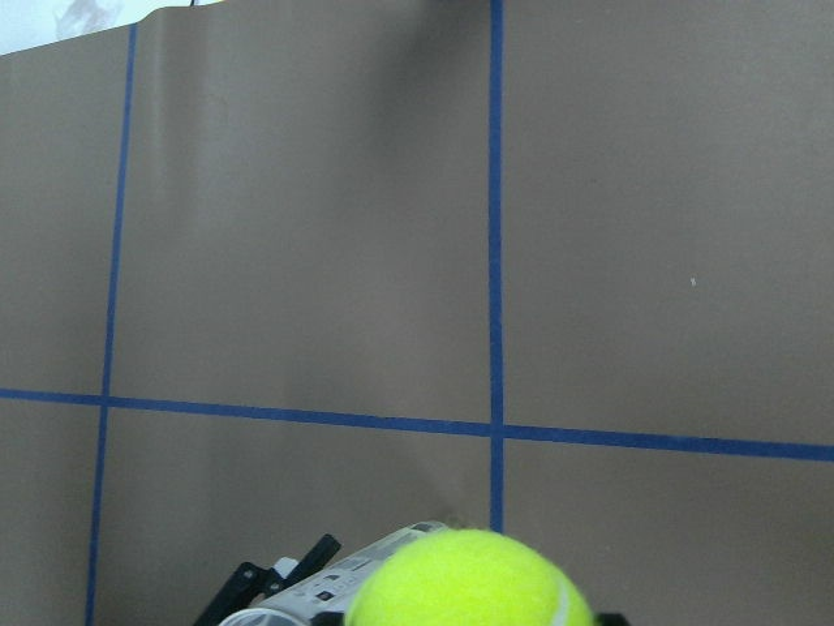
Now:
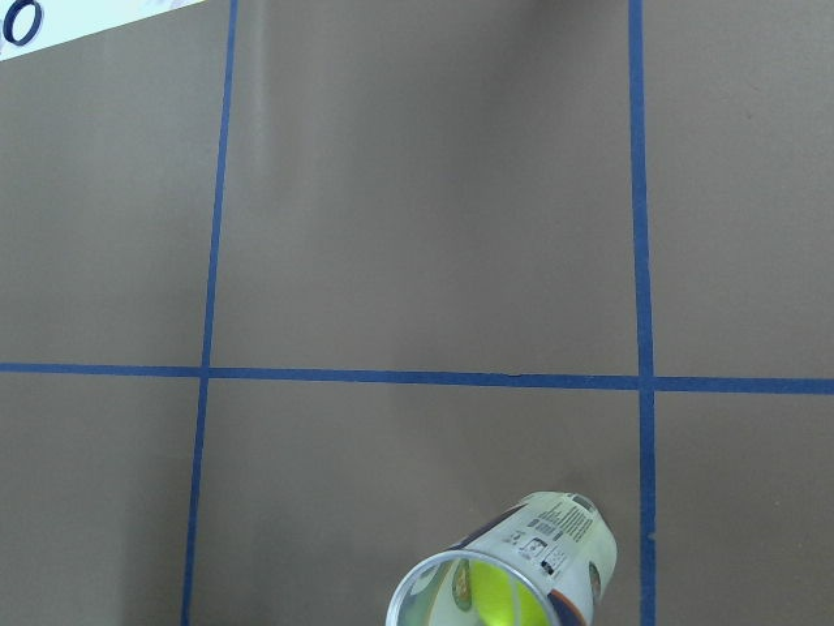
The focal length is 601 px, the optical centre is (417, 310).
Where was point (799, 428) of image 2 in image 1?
[624, 477]
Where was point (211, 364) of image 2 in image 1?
[111, 393]
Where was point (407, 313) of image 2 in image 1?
[289, 354]
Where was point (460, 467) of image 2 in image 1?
[333, 502]
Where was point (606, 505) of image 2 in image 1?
hidden
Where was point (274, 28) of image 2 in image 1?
[171, 61]
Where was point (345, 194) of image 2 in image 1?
[235, 234]
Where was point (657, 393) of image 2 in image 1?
[506, 440]
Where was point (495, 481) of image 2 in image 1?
[364, 517]
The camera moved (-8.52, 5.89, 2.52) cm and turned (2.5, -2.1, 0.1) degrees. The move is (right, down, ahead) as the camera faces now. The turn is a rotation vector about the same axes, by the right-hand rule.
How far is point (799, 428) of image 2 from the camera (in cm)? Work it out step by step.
Match in image 1: (624, 477)
Lens distortion: small
With the camera's turn undone = (624, 477) rotated by (-2.5, 2.1, -0.1) degrees = (652, 508)
Shift in x = 652 − 799 = -147 px
Pixels from centre = 652 − 417 = 235 px
Depth = (focal length × move right − pixels from centre × move ahead) / shift = (601 × (-8.52) − 235 × 2.52) / (-147) = (-5120.52 − 592.2) / (-147) = -5712.72 / (-147) = 38.9 cm
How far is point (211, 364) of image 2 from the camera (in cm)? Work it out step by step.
Match in image 1: (111, 393)
Lens distortion: small
With the camera's turn undone = (111, 393) rotated by (-2.5, 2.1, -0.1) degrees = (136, 419)
Shift in x = 136 − 211 = -75 px
Pixels from centre = 136 − 417 = -281 px
Depth = (focal length × move right − pixels from centre × move ahead) / shift = (601 × (-8.52) − (-281) × 2.52) / (-75) = (-5120.52 − (-708.12)) / (-75) = -4412.4 / (-75) = 58.8 cm
